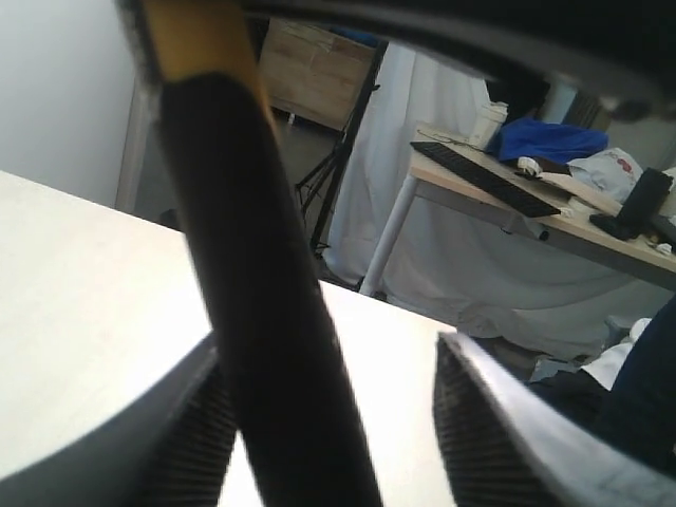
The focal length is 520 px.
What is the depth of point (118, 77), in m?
1.05
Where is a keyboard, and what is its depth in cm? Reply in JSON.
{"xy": [531, 206], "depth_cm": 123.7}
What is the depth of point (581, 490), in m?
0.06
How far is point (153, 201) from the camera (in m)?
2.04
